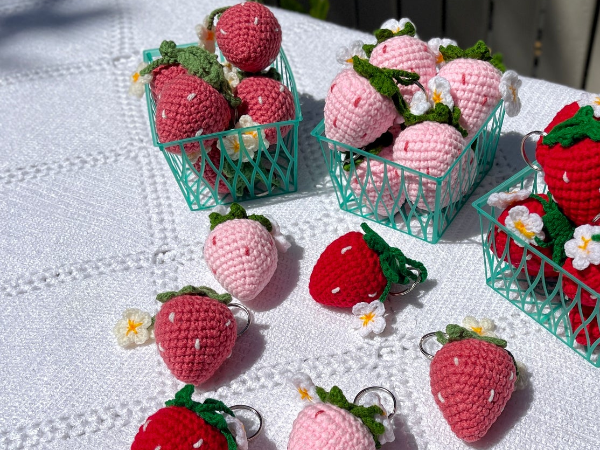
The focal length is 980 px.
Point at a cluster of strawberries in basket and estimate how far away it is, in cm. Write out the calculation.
Pixel: (594, 210)
Endpoints: (587, 344), (598, 94)
Size in pixels = √((598 − 587)² + (344 − 94)²) = 250 px
True size ≈ 11.5 cm
Distance from the camera = focal length × true size / size in pixels = 980 × 11.5 / 250 = 45.1 cm
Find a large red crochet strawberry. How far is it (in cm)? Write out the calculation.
Pixel: (586, 159)
Endpoints: (571, 219), (598, 98)
Size in pixels = √((598 − 571)² + (219 − 98)²) = 124 px
True size ≈ 5.7 cm
Distance from the camera = focal length × true size / size in pixels = 980 × 5.7 / 124 = 45.0 cm
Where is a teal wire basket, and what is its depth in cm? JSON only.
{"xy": [581, 301], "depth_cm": 46.7}
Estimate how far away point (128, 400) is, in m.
0.48
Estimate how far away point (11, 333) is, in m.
0.51
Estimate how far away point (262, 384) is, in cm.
48.0
